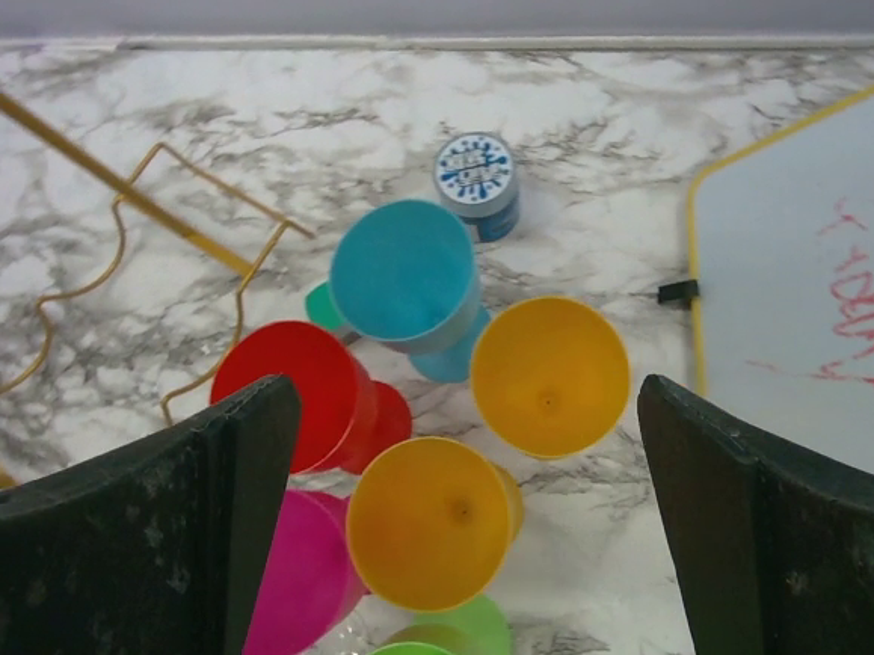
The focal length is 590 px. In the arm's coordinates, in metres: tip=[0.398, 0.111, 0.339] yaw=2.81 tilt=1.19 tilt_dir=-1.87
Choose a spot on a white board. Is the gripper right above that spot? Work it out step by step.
White board: pixel (830, 227)
Where the gripper would land: (525, 472)
Offset right in the picture ≈ 0.202 m
Offset up in the picture ≈ 0.137 m
Picture right, in the arm's axes = (cos(yaw), sin(yaw)) = (cos(2.81), sin(2.81)) = (-0.946, 0.326)
Picture up, in the arm's axes = (-sin(yaw), cos(yaw)) = (-0.326, -0.946)
Move = offset right × picture right + offset up × picture up = 0.202 × (-0.946, 0.326) + 0.137 × (-0.326, -0.946) = (-0.236, -0.064) m
New position = tip + move = (0.398, 0.111) + (-0.236, -0.064) = (0.162, 0.047) m
Length of the move = √((-0.236)² + (-0.064)²) = 0.245 m
Lined up (within 0.02 m)? 0.245 ≥ 0.02, so no
